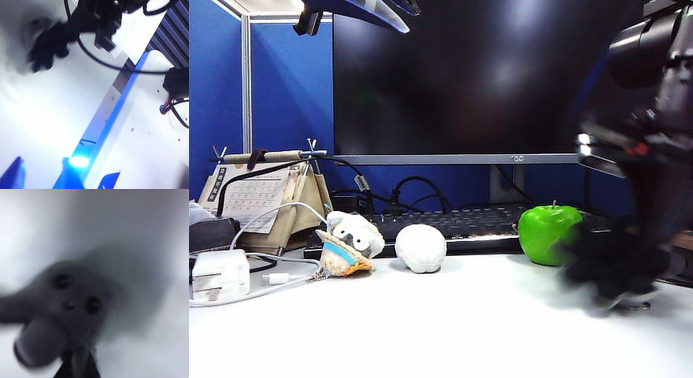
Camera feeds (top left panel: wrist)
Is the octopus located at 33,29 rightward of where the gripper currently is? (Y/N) N.
